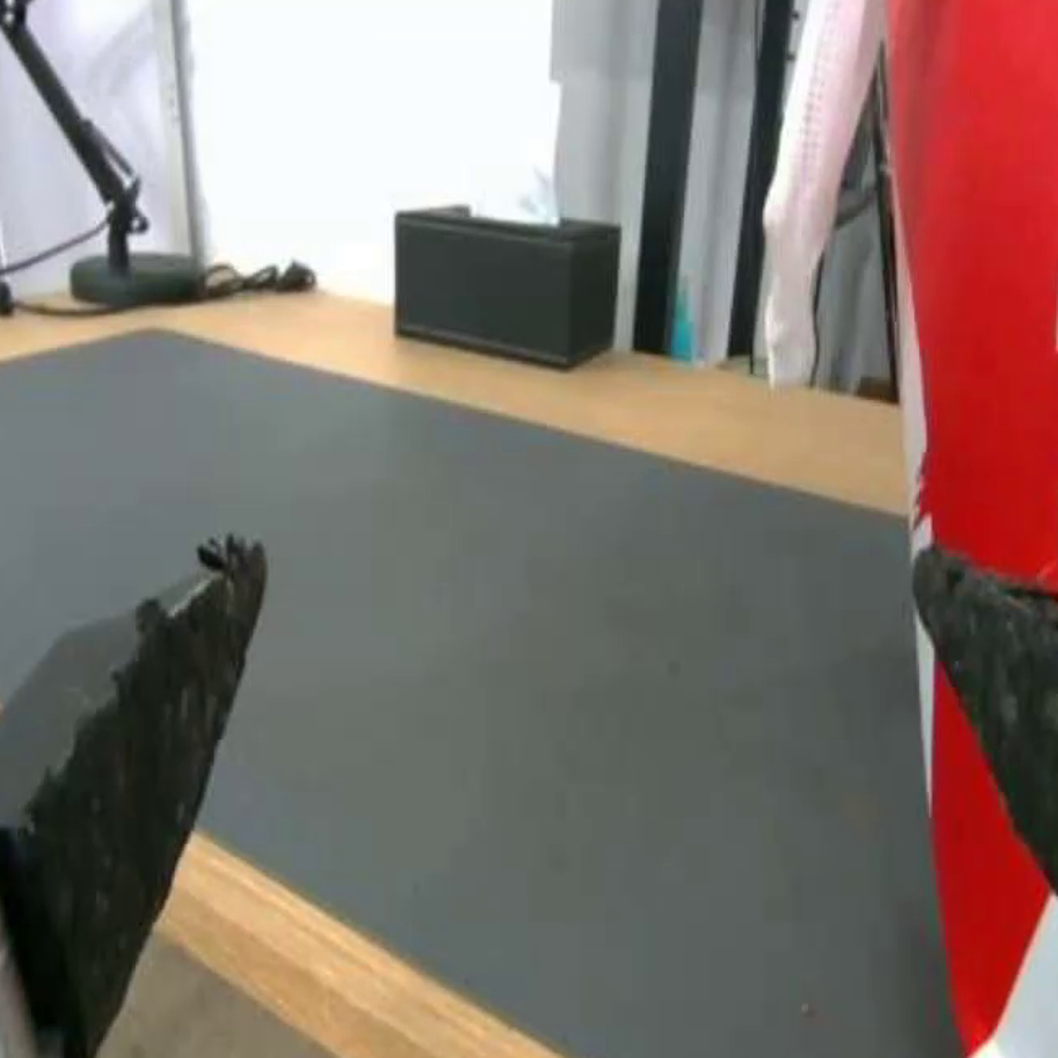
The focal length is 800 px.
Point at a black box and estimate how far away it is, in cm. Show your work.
Position in the image: (513, 289)
Opposite edges: (396, 274), (615, 299)
Size in pixels = √((615 - 396)² + (299 - 274)²) = 220 px
Actual size ≈ 22.3 cm
Distance from the camera = focal length × actual size / size in pixels = 800 × 22.3 / 220 = 81.1 cm
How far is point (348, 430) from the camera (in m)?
0.591
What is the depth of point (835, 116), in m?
0.210
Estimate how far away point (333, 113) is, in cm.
94.2
